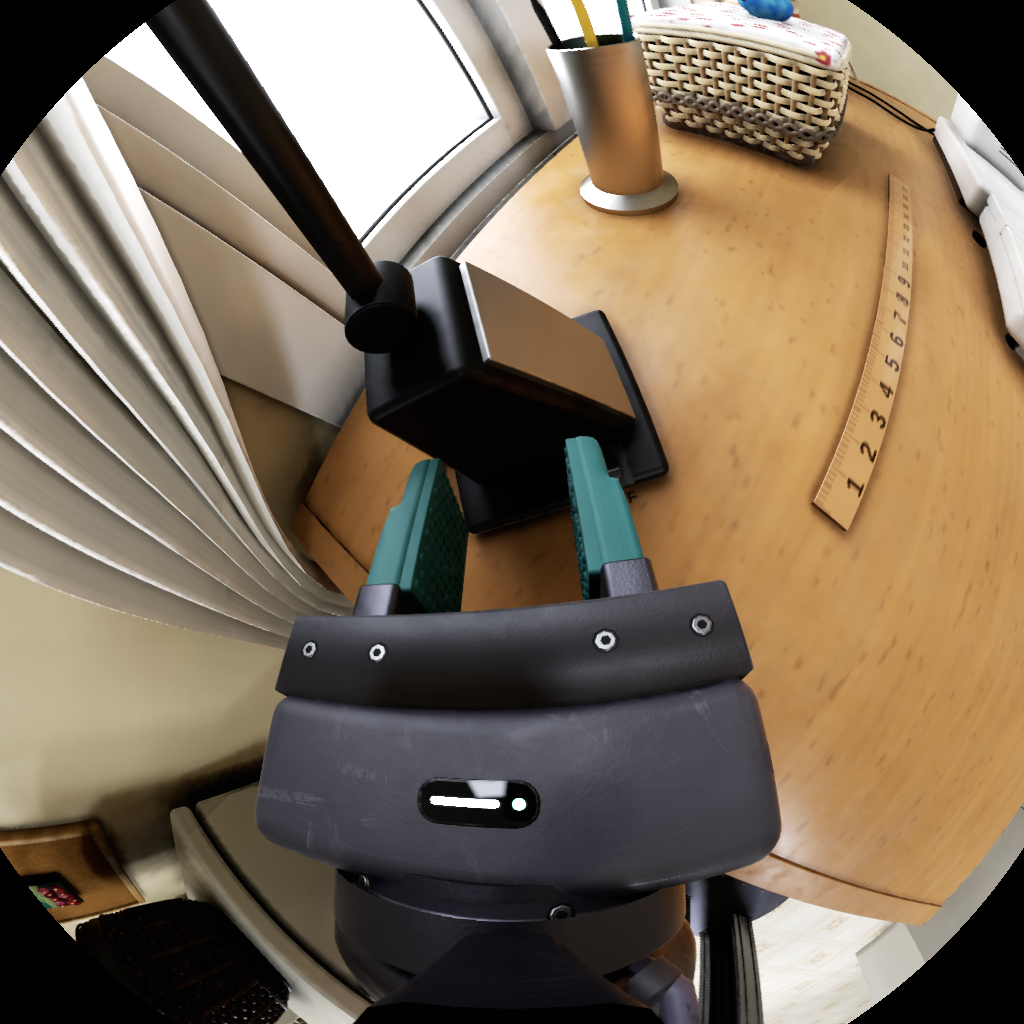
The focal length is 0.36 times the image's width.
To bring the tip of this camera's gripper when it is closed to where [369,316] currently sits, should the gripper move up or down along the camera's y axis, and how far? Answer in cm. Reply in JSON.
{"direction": "up", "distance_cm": 5.1}

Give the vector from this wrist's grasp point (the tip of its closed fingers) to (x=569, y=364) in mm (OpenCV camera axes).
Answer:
(24, -54, 15)

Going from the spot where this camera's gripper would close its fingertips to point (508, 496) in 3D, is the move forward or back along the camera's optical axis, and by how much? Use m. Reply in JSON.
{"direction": "forward", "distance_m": 0.074}

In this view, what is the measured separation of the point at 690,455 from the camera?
0.605 feet

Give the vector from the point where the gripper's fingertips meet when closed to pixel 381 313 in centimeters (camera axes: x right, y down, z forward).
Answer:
(-3.9, -5.1, -3.6)

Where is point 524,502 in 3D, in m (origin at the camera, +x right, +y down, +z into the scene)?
(0.007, -0.005, 0.201)

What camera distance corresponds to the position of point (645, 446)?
182mm

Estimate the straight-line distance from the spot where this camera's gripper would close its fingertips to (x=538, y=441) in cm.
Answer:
4.5

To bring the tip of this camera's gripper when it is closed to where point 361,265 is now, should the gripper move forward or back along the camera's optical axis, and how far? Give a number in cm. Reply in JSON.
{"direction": "back", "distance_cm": 4.9}

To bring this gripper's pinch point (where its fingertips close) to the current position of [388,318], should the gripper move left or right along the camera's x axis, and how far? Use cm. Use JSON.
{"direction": "left", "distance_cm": 3.8}

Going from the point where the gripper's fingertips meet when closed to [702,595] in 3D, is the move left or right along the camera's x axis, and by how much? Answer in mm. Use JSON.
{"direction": "right", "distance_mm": 36}

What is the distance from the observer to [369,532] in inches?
9.94

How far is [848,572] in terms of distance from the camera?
5.58 inches

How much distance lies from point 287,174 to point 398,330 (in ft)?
0.204

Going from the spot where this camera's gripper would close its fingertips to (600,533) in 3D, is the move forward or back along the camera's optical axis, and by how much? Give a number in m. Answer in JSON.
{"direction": "back", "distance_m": 0.047}

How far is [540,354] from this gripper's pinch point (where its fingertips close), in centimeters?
5.3

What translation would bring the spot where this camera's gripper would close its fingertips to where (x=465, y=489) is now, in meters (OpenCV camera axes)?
(-0.027, -0.005, 0.084)

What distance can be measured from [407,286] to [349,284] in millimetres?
21

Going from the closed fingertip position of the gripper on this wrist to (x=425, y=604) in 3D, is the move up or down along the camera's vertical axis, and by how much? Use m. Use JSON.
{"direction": "down", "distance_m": 0.032}
